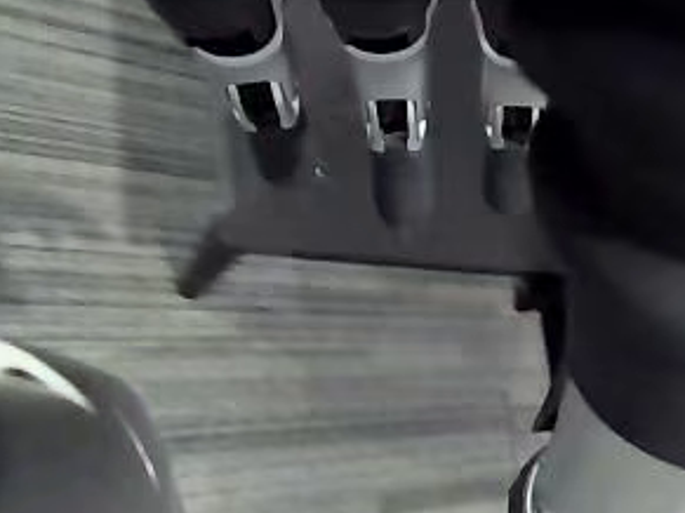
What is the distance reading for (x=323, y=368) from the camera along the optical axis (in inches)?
26.56

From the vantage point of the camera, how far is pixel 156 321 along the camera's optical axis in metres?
0.616

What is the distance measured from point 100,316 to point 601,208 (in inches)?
22.74

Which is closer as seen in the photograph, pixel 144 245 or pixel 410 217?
pixel 410 217

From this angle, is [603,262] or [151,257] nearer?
[603,262]

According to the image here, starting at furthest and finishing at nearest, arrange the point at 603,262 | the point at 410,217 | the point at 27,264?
the point at 27,264 > the point at 410,217 > the point at 603,262

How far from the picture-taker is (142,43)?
68.0 centimetres

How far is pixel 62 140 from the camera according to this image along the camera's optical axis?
62.4 centimetres

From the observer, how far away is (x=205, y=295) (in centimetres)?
64.2

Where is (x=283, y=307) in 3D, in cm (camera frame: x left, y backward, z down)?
(5.2, -67.3, 4.9)

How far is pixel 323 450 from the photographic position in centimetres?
65.2

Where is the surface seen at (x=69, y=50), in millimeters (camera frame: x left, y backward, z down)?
(215, -648, -164)

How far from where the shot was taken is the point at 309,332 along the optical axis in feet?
2.224

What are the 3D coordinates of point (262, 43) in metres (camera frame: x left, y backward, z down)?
(0.013, -0.127, -0.035)

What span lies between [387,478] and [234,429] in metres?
0.157

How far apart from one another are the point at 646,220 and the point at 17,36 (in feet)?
2.162

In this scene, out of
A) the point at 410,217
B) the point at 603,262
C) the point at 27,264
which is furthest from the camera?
the point at 27,264

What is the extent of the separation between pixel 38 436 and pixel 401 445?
57.4cm

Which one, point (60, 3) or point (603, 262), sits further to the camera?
point (60, 3)

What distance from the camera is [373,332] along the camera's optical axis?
0.710 metres

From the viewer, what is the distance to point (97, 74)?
0.654 meters

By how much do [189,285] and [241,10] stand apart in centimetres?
55.1

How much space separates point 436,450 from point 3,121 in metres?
0.467
